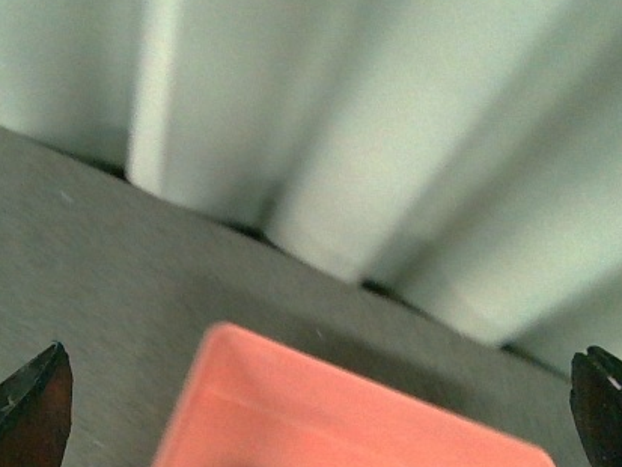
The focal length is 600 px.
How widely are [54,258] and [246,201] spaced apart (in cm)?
17.4

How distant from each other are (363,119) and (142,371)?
0.261 metres

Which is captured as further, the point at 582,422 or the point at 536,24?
the point at 536,24

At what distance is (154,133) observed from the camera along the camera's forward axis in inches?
18.66

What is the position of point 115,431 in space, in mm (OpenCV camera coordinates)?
(-147, 149, 439)

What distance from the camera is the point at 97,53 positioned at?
0.465 m

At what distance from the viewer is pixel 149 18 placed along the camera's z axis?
1.385ft

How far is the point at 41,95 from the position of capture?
1.616ft

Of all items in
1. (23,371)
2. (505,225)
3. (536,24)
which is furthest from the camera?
(505,225)

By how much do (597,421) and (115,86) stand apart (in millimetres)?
478

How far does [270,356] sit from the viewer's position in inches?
15.90

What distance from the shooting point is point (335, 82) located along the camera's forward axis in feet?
1.398

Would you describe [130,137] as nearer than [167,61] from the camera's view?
No

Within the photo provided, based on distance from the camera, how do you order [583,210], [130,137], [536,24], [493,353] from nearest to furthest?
[536,24]
[583,210]
[130,137]
[493,353]

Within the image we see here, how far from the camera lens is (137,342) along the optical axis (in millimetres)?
484

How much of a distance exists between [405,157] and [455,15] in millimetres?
111

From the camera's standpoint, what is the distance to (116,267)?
20.32 inches

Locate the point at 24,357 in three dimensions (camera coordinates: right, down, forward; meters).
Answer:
(-0.222, 0.097, 0.448)

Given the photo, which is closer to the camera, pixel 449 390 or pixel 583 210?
pixel 583 210

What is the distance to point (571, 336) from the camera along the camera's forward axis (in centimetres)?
53.4

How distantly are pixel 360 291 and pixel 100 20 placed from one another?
1.087ft

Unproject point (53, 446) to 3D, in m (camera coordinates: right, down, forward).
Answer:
(-0.039, 0.033, 0.089)

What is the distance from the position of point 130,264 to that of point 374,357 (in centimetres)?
23.3
